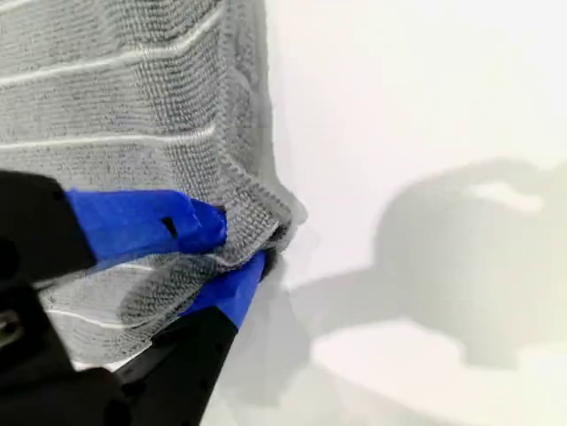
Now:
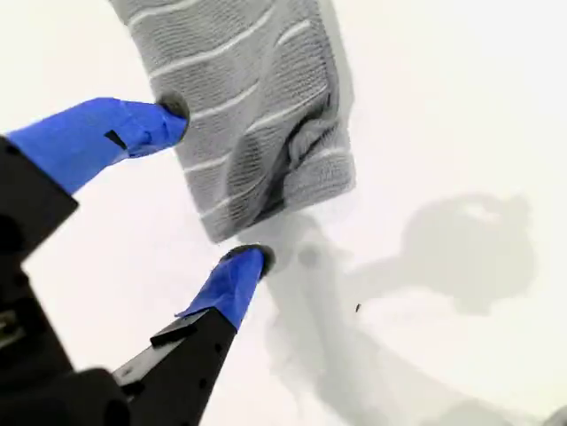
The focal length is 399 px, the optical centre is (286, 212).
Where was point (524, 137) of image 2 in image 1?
out of view
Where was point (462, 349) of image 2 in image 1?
out of view
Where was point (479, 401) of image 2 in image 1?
out of view
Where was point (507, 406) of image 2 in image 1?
out of view
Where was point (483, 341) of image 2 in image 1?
out of view
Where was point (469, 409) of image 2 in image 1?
out of view
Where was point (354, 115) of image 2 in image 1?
out of view
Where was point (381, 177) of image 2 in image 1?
out of view
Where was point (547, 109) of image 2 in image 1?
out of view
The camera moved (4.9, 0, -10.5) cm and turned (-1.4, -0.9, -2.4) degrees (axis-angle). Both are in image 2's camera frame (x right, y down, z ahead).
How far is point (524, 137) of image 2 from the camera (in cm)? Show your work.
In image 1: out of view, so can't triangulate
Depth ≈ 16.2 cm
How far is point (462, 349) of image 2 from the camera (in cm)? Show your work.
In image 1: out of view, so can't triangulate
Depth ≈ 19.2 cm
